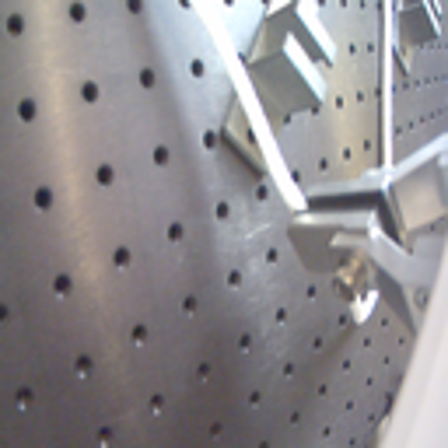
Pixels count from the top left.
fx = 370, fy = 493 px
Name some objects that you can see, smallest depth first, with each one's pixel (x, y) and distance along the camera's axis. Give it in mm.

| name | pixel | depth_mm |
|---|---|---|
| silver metal bracket | [292, 36] | 163 |
| silver metal bracket | [418, 22] | 251 |

